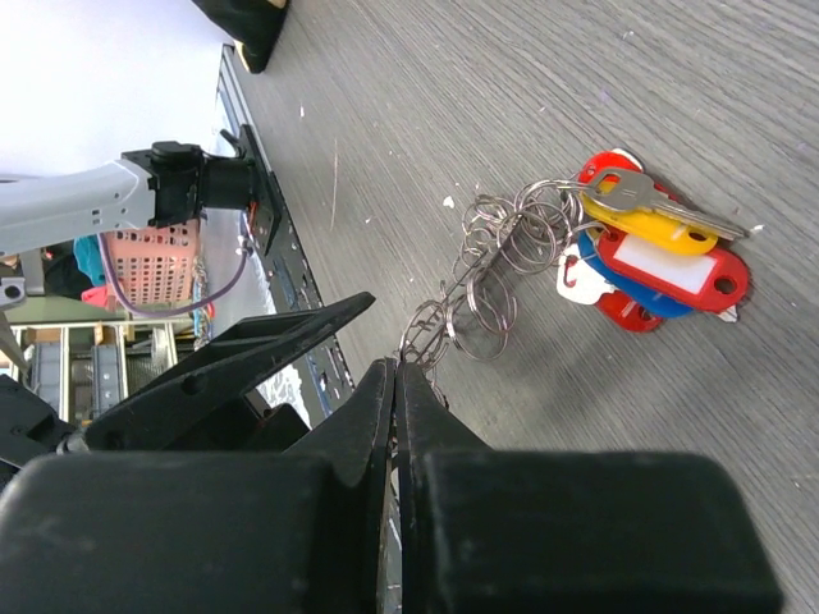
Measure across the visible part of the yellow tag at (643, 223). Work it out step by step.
Physical size ≈ 4.9 cm
Edge pixels: (582, 199), (709, 250)
Size in pixels = sqrt((709 - 582)^2 + (250 - 199)^2) = 137 px
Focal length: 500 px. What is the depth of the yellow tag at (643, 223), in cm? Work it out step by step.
Distance from the camera = focal length * physical size / size in pixels = 500 * 4.9 / 137 = 17.9 cm
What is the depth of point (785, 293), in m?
0.155
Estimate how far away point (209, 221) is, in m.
0.940
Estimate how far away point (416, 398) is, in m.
0.110
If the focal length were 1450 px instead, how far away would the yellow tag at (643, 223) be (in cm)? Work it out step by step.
Distance from the camera = focal length * physical size / size in pixels = 1450 * 4.9 / 137 = 51.9 cm
